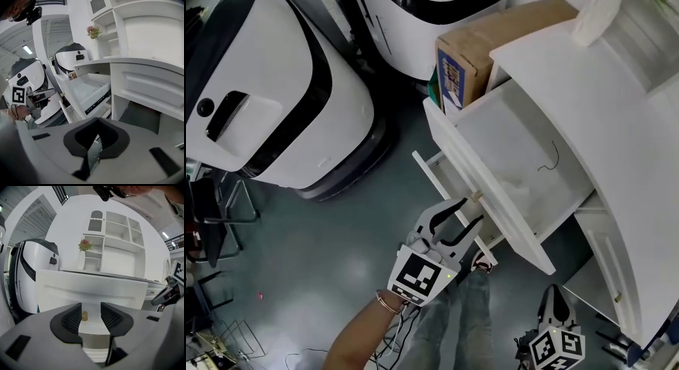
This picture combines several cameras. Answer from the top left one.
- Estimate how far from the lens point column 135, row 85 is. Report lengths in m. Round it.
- 0.15 m, roughly.
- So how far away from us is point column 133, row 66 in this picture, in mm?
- I'd estimate 124 mm.
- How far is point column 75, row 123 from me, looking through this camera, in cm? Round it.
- 8 cm.
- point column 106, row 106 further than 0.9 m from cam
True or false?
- false
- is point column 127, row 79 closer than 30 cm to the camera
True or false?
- true
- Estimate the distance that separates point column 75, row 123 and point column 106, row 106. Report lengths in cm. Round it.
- About 44 cm.
